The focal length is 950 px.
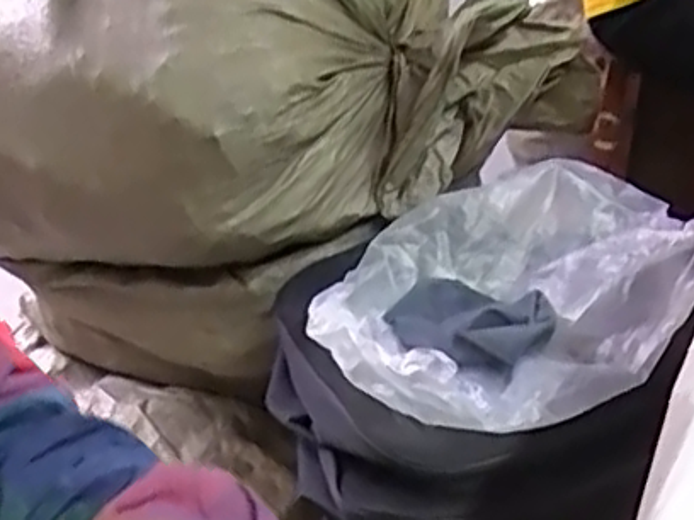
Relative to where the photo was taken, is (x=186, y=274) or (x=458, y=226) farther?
(x=186, y=274)

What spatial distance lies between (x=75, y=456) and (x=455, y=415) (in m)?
0.54

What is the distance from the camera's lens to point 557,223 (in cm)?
111.2

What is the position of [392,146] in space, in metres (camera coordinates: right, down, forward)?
(0.058, -0.145, 1.210)

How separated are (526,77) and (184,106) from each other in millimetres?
441

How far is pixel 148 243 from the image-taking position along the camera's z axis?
1184 millimetres

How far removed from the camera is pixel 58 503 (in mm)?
283

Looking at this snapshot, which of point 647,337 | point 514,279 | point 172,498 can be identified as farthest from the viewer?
point 514,279

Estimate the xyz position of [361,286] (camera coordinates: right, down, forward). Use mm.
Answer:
(16, 29, 1026)

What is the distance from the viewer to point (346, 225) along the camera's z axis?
4.127ft

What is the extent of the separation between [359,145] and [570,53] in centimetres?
29.1

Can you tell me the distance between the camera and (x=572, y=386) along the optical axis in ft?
2.91

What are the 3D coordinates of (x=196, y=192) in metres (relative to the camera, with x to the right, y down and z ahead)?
(-0.175, -0.078, 1.105)

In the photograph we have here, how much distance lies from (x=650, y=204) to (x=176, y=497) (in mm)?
848

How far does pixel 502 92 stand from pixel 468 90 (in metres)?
0.04

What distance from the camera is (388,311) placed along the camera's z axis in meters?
1.02

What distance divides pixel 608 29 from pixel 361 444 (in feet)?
2.90

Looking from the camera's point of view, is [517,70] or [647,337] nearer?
[647,337]

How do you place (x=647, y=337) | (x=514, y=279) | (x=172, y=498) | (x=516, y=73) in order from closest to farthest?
1. (x=172, y=498)
2. (x=647, y=337)
3. (x=514, y=279)
4. (x=516, y=73)

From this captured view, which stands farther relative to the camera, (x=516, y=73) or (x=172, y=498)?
(x=516, y=73)

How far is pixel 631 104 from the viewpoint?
157.5 cm

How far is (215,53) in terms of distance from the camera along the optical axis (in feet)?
3.61

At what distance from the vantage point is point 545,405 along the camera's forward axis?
2.773 ft
